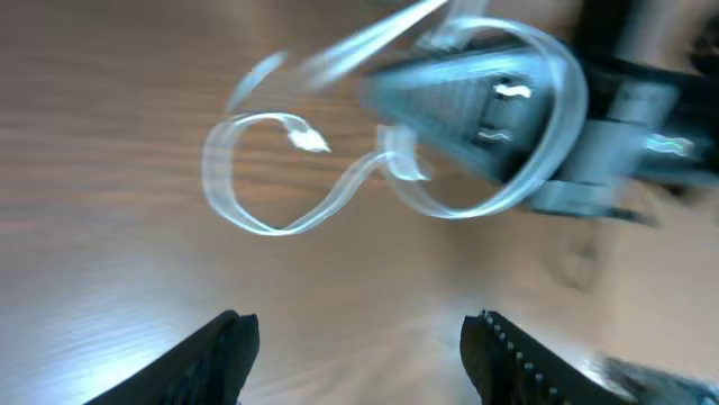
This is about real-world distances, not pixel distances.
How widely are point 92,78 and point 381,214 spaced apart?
10.77 inches

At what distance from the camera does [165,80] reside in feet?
0.878

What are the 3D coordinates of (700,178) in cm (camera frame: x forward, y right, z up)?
(17.8, 16.7, 1.2)

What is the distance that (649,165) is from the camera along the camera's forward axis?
17.2 centimetres

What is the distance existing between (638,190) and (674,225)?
9.2 centimetres

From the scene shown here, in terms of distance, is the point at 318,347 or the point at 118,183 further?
the point at 318,347

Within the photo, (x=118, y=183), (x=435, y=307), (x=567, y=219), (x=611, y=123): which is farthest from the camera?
(x=567, y=219)

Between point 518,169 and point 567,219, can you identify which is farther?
point 567,219

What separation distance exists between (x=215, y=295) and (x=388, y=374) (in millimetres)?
220

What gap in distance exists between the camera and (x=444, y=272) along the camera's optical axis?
468 millimetres

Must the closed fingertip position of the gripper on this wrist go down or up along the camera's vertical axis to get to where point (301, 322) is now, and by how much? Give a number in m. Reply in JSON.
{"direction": "down", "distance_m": 0.077}

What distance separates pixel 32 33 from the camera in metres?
0.222

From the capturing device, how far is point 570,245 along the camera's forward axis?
0.705 meters

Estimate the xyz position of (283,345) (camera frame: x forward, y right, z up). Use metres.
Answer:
(0.327, -0.070, -0.128)

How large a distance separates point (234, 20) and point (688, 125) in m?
0.310

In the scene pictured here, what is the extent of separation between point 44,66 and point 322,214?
0.226 metres

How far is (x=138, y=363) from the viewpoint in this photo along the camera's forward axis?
25.6cm

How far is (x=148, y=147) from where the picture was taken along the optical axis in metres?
0.261

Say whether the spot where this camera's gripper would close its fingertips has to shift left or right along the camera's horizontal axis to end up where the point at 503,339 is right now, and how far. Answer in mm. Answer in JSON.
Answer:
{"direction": "right", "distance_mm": 32}

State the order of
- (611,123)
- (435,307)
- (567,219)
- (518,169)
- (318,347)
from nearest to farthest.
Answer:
(611,123) < (518,169) < (318,347) < (435,307) < (567,219)

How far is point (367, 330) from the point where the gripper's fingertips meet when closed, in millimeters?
310

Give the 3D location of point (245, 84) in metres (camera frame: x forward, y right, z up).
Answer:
(0.306, -0.098, 0.099)

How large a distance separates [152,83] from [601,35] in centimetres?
27.7

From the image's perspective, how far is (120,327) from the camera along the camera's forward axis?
0.250 meters

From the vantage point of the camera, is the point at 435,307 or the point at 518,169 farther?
the point at 435,307

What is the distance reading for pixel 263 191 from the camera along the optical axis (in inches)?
12.42

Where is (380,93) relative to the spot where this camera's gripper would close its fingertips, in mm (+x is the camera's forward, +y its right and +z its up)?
(74, 9, 84)
